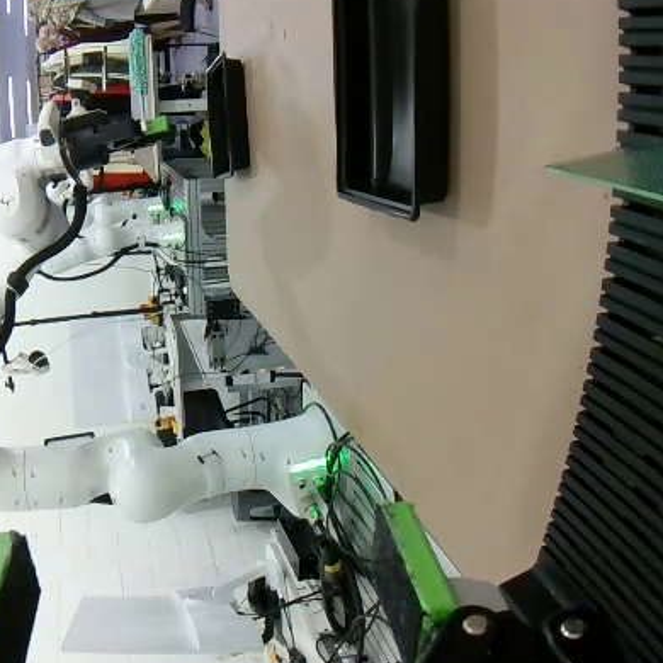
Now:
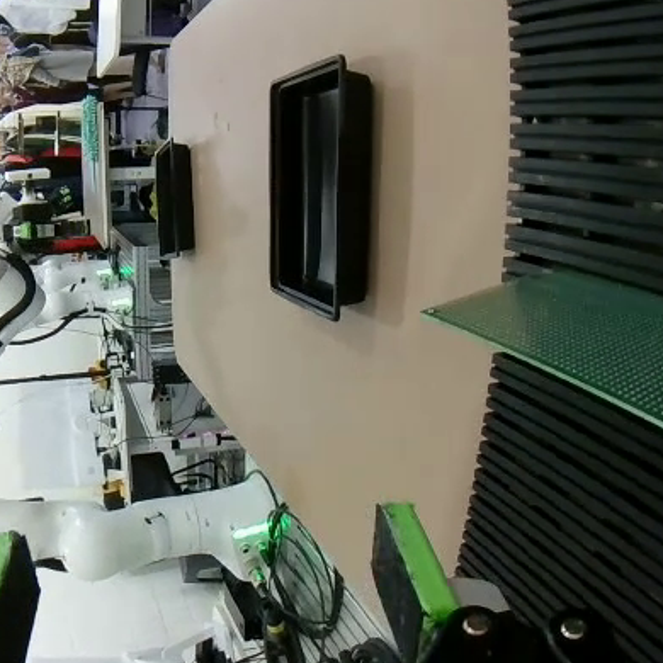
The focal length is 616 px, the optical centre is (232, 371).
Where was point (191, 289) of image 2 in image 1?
[247, 210]
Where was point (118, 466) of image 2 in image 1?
[170, 403]
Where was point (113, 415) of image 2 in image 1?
[165, 352]
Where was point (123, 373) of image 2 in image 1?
[175, 309]
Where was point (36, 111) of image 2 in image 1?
[82, 48]
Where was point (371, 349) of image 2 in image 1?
[452, 253]
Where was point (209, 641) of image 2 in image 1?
[262, 580]
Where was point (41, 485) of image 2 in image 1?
[92, 422]
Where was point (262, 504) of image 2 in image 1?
[321, 437]
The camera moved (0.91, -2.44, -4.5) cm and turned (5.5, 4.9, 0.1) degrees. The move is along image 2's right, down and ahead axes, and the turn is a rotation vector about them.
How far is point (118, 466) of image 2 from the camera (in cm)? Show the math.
Same point in image 1: (170, 403)
Lens distortion: small
Without the rotation = (170, 403) rotated by (-5.5, -4.9, -0.1) degrees = (115, 464)
Disparity in x = 115 - 118 = -3 px, too small to triangulate
Estimated depth ~ 276.4 cm
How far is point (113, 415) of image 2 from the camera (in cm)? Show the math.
Same point in image 1: (165, 352)
Lens distortion: small
Without the rotation = (165, 352) rotated by (-5.5, -4.9, -0.1) degrees = (111, 412)
Disparity in y = 412 - 415 = -3 px, too small to triangulate
Estimated depth ~ 277.2 cm
